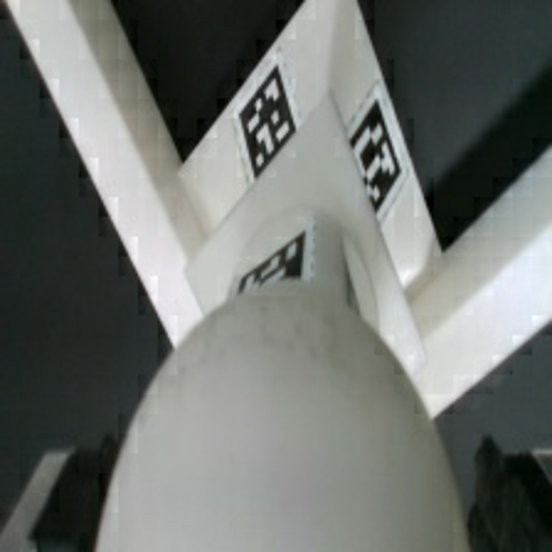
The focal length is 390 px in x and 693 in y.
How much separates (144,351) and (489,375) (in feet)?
0.57

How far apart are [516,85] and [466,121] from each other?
20 millimetres

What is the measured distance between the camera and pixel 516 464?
7.6 cm

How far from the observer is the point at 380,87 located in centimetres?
15.6

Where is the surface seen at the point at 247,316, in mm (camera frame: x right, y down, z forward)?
(-5, 4, 56)

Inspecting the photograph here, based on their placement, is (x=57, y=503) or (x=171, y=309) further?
(x=171, y=309)

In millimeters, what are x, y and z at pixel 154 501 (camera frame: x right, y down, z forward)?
(-16, 17, 50)

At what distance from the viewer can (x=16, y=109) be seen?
18.7 centimetres

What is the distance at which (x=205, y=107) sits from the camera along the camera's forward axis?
6.95 inches

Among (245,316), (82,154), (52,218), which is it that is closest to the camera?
(245,316)

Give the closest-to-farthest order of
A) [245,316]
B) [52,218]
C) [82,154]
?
[245,316] → [82,154] → [52,218]

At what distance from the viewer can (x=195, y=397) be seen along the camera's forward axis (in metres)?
0.05

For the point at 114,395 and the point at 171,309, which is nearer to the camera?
the point at 171,309

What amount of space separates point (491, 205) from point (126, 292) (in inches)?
6.92

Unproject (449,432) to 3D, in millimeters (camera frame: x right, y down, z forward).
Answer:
(86, 46, 198)

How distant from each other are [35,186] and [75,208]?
0.02 m

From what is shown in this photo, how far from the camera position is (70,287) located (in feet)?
0.67

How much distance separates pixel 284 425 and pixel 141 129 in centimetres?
13.4

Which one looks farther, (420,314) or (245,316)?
(420,314)

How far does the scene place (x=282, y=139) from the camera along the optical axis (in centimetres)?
15.4

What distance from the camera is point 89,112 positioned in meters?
0.15

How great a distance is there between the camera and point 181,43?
0.563 feet

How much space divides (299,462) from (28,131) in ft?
0.64
